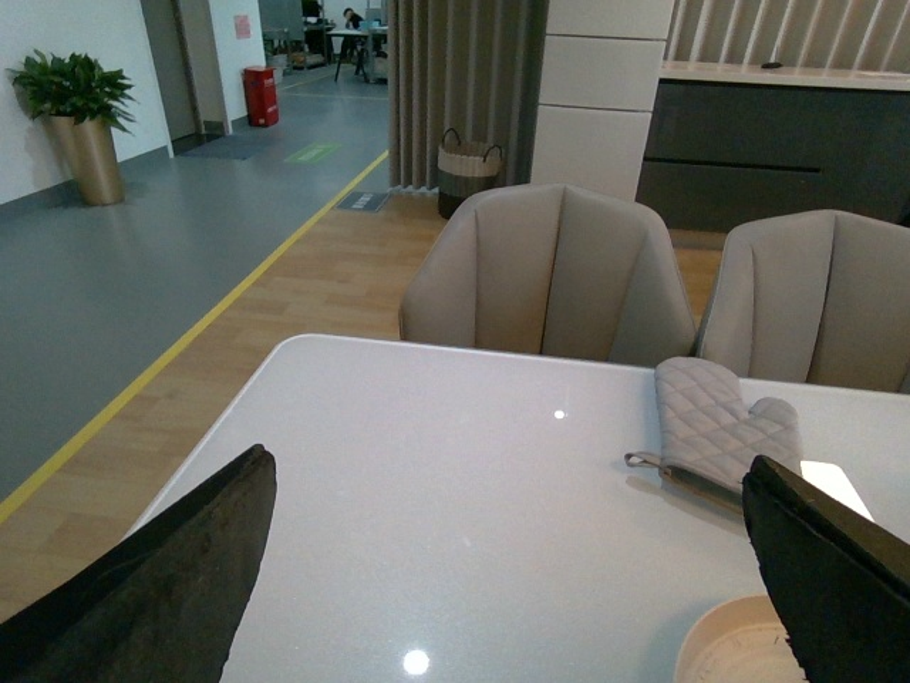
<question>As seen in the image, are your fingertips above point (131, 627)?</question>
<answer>Yes</answer>
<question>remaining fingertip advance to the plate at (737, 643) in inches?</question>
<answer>6.9 inches</answer>
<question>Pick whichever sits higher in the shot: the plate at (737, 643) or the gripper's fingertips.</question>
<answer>The gripper's fingertips</answer>
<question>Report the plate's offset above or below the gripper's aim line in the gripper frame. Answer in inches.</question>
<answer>Down by 13.0 inches</answer>
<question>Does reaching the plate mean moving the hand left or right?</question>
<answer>Right</answer>
